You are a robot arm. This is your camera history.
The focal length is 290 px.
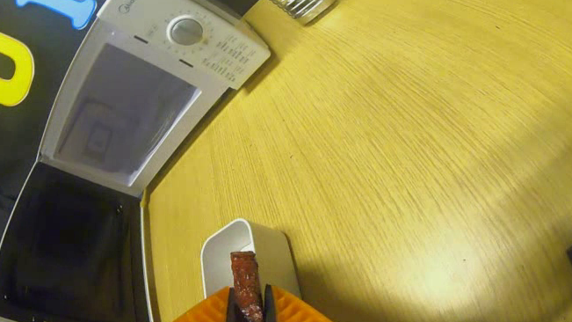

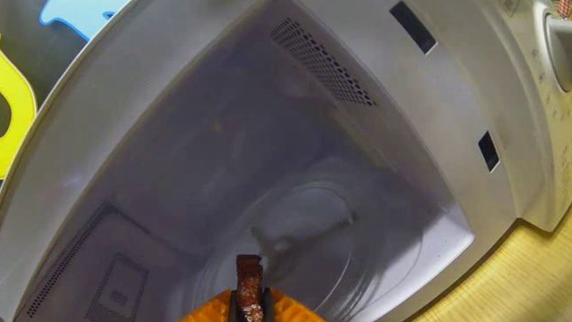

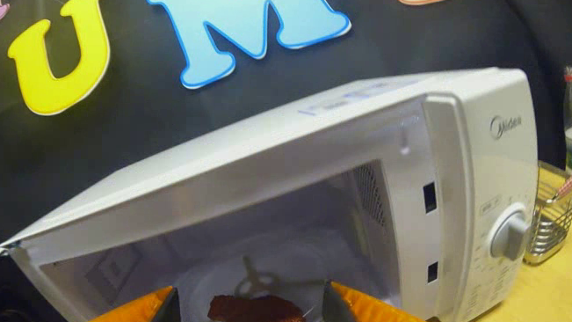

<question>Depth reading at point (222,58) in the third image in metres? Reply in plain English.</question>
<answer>The camera is separated from point (222,58) in the third image by 0.504 meters.</answer>
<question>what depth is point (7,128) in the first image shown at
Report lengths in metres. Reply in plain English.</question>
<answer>The range from the camera to point (7,128) in the first image shown is 0.623 meters.</answer>
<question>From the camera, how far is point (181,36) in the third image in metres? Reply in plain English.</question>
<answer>The distance between the lens and point (181,36) in the third image is 0.490 meters.</answer>
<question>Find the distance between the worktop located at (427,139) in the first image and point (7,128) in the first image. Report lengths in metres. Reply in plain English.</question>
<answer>The worktop located at (427,139) in the first image and point (7,128) in the first image are 1.126 meters apart.</answer>
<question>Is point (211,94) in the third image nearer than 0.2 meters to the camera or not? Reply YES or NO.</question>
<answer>NO</answer>
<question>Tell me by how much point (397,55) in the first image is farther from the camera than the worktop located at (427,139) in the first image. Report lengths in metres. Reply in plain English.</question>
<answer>From the camera, point (397,55) in the first image is more distant than the worktop located at (427,139) in the first image by 0.045 meters.</answer>
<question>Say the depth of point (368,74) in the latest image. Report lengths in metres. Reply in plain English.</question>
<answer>Looking through the camera, point (368,74) in the latest image is about 0.511 meters away.</answer>
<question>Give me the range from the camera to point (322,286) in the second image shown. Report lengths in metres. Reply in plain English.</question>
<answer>Relative to the camera, point (322,286) in the second image shown sits at a depth of 0.185 meters.</answer>
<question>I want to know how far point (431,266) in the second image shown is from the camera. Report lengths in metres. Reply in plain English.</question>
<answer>By my estimate, point (431,266) in the second image shown is 0.138 meters from the camera.</answer>
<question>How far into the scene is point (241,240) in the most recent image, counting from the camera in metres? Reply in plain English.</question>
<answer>Point (241,240) in the most recent image has a depth from the camera of 0.381 meters.</answer>
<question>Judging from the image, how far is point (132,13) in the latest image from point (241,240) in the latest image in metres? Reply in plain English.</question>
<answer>Point (241,240) in the latest image lies at a distance from point (132,13) in the latest image of about 0.557 meters.</answer>
